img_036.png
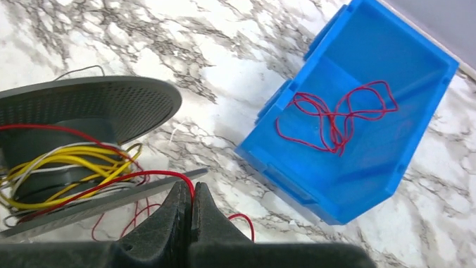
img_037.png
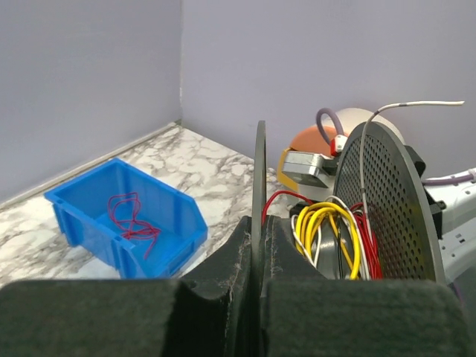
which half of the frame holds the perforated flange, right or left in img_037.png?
right

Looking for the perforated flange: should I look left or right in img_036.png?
left

